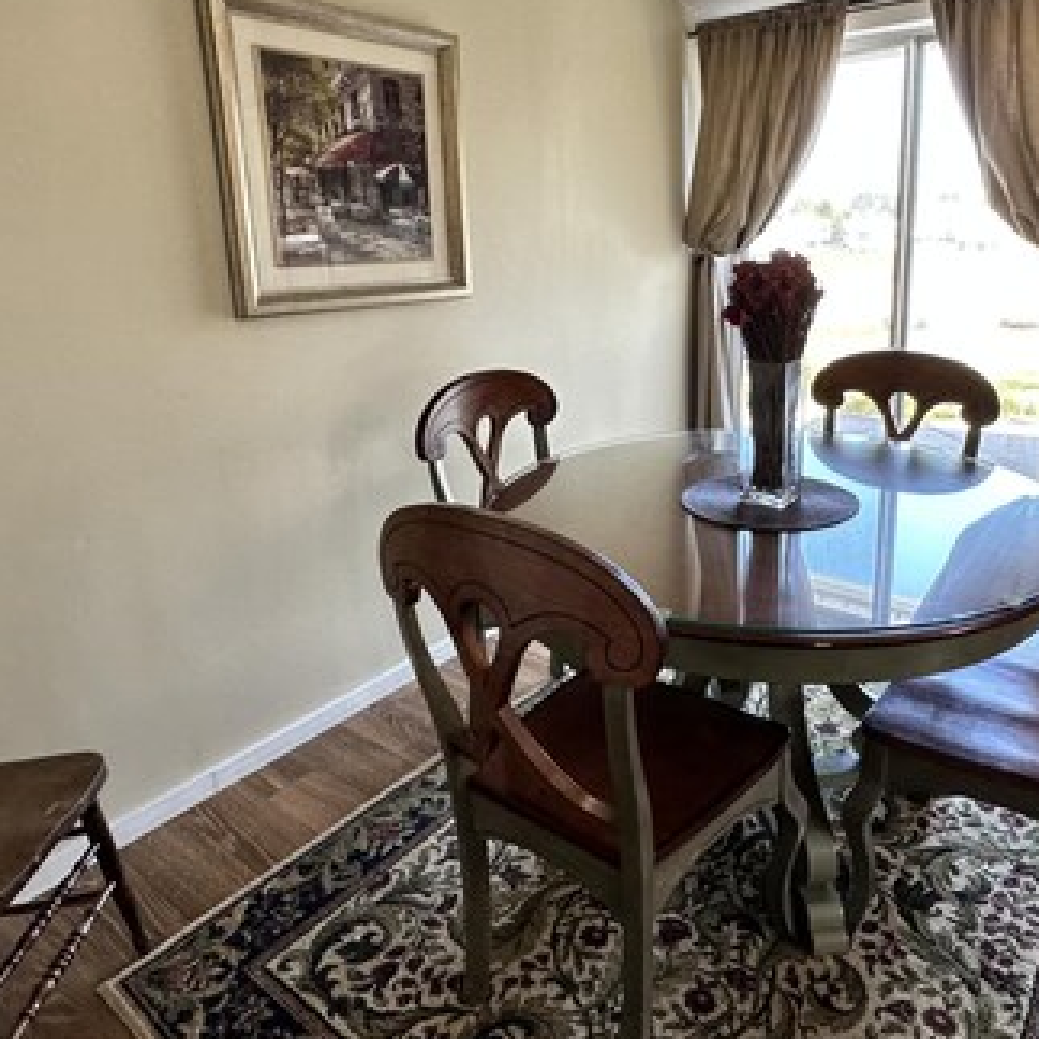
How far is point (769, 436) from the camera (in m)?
1.801
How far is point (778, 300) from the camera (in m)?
1.653
